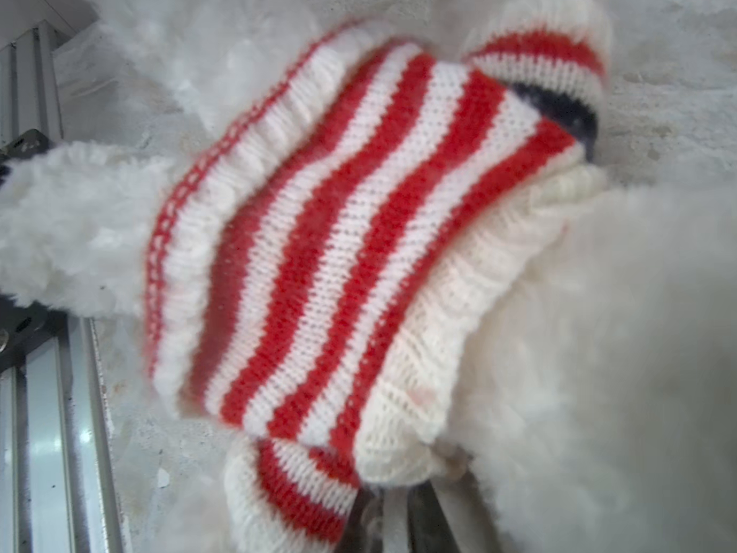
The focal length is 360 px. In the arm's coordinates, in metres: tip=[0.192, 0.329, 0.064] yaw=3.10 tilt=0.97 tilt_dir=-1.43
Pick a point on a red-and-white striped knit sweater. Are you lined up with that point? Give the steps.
Red-and-white striped knit sweater: at (365, 210)
Spot straight below the gripper: (418, 492)
Error right in the image ≈ 0.007 m, ignoring height (the point only appears left of the landing spot because of the viewpoint)
Error up in the image ≈ 0.053 m
Image right, in the arm's axes = (cos(yaw), sin(yaw)) = (cos(3.10), sin(3.10)) = (-0.999, 0.042)
Image up, in the arm's axes = (-sin(yaw), cos(yaw)) = (-0.042, -0.999)
Move = error right × image right + error up × image up = 0.007 × (-0.999, 0.042) + 0.053 × (-0.042, -0.999) = (-0.009, -0.053) m
New position = tip + move = (0.192, 0.329) + (-0.009, -0.053) = (0.183, 0.276) m
Length of the move = √((-0.009)² + (-0.053)²) = 0.054 m
Lined up (within 0.02 m)? 0.054 ≥ 0.02, so no
